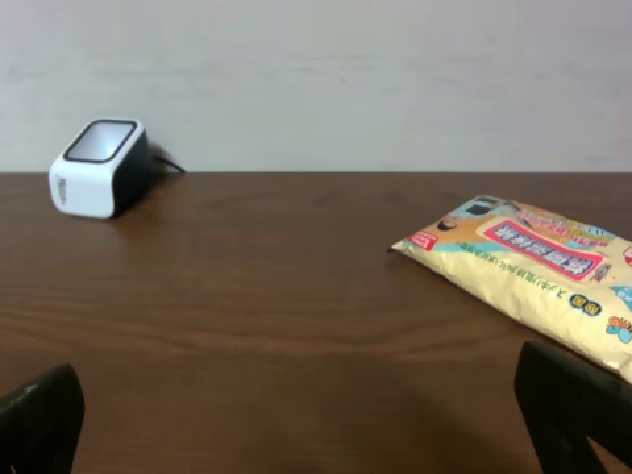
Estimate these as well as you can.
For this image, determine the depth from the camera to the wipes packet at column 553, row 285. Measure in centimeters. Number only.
33.7
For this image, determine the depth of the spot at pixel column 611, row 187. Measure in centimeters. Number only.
57.8
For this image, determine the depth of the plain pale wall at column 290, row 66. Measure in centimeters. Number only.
53.9
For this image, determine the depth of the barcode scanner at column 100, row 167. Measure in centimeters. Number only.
47.0
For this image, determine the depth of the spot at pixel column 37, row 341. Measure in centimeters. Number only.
32.6
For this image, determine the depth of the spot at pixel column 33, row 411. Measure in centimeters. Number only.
7.2
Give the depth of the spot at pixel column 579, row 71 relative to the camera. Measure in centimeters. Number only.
54.0
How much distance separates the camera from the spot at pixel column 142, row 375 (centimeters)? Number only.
30.2
